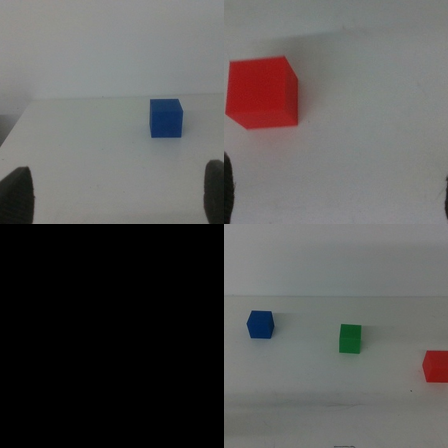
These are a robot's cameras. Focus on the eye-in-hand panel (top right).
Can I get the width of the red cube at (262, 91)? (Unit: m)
around 0.066 m
